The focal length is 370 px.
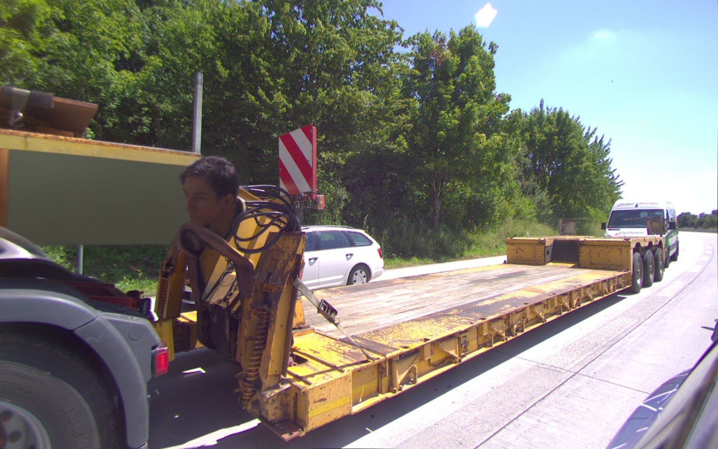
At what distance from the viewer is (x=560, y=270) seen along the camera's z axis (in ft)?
24.7

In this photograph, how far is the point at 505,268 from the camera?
8.09m

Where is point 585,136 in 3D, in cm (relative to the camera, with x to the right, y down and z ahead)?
(2404, -842, 3867)

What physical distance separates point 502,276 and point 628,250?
3461mm

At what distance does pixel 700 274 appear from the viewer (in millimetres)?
10903

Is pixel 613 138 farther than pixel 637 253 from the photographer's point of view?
Yes

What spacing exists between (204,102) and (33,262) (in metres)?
1.87

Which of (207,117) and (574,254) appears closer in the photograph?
(207,117)

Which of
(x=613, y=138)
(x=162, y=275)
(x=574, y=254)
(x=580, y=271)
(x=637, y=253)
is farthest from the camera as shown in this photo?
(x=613, y=138)

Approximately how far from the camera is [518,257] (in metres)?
9.68

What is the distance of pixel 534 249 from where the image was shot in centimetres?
937

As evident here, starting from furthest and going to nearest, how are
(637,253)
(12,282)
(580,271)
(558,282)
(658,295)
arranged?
(637,253) → (658,295) → (580,271) → (558,282) → (12,282)

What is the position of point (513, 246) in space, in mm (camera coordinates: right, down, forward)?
(4196, 661, 9787)

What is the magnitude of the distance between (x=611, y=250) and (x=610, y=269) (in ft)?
1.77

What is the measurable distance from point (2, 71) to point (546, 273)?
25.4ft

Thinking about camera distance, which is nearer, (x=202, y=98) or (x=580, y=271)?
(x=202, y=98)

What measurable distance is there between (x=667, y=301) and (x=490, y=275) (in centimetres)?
361

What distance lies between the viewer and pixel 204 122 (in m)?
2.37

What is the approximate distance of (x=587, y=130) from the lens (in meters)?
40.5

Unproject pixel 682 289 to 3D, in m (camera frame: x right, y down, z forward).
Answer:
(7.55, 1.52, 8.54)

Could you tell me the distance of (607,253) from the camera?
323 inches

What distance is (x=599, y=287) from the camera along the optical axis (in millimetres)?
6247

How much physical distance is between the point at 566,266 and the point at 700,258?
12.7 meters
